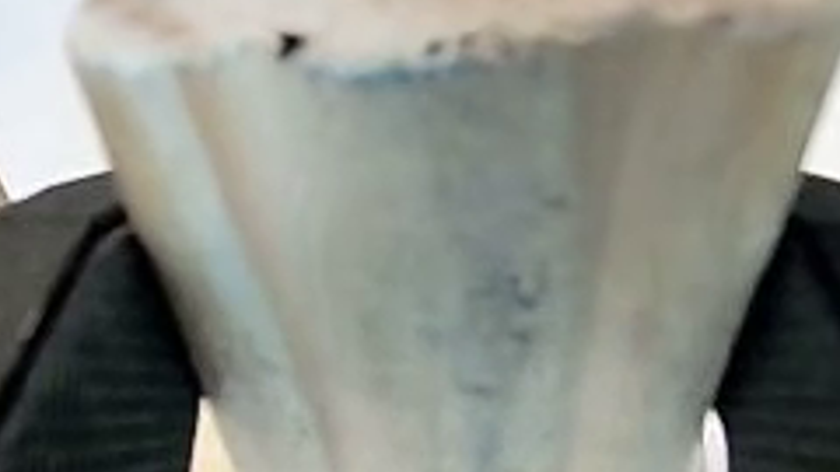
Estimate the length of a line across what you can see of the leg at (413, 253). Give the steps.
Actual size ≈ 5.0 cm
Endpoints: (103, 139), (724, 368)
Size in the image = √((724 − 103)² + (368 − 139)²) = 662 px
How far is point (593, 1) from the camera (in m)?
0.060
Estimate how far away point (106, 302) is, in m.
0.072
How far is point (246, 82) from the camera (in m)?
0.061
